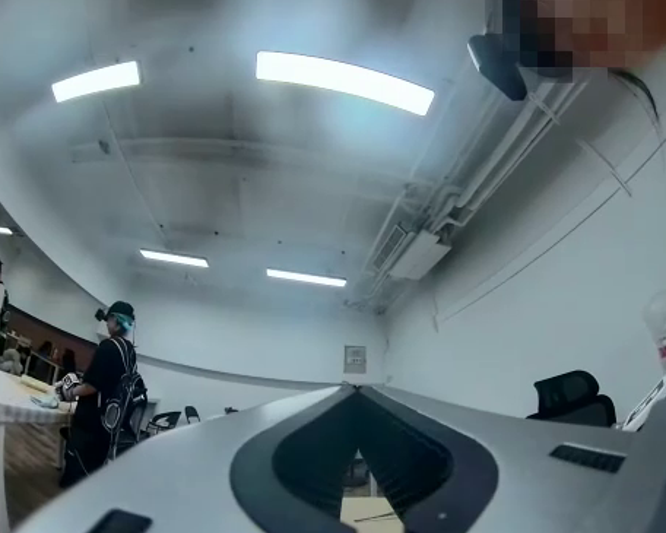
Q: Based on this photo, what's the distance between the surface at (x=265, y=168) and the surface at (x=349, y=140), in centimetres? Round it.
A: 100 centimetres
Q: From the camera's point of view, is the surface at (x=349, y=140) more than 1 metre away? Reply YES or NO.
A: YES
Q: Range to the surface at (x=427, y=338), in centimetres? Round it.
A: 315 centimetres
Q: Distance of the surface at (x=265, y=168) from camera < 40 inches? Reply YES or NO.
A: NO
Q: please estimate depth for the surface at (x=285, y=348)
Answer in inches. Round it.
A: 170 inches
